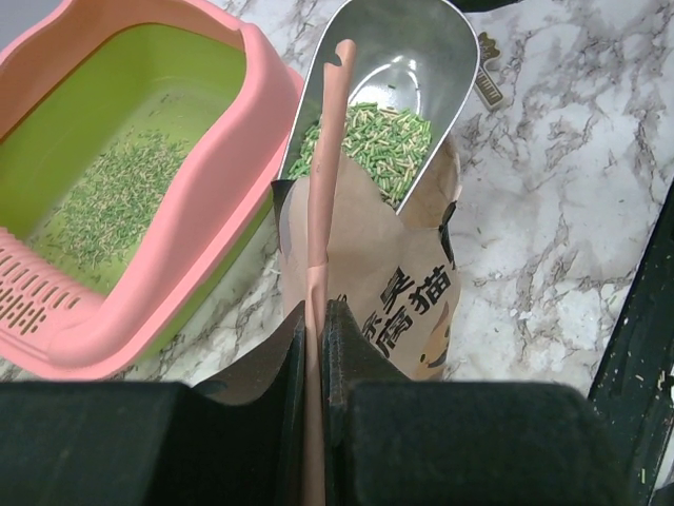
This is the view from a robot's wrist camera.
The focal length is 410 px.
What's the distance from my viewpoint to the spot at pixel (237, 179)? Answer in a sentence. The spot at pixel (237, 179) sits 34.7 cm from the camera.
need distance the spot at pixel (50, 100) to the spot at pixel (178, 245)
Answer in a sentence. A string stretched from the spot at pixel (50, 100) to the spot at pixel (178, 245) would measure 26.7 cm.
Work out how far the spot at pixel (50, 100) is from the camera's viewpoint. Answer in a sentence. In camera coordinates, the spot at pixel (50, 100) has a depth of 43.5 cm.
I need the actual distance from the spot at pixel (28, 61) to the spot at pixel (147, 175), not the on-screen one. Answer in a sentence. Measured in 3D, the distance from the spot at pixel (28, 61) to the spot at pixel (147, 175) is 14.5 cm.
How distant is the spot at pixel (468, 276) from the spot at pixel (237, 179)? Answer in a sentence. The straight-line distance between the spot at pixel (237, 179) and the spot at pixel (468, 276) is 23.5 cm.
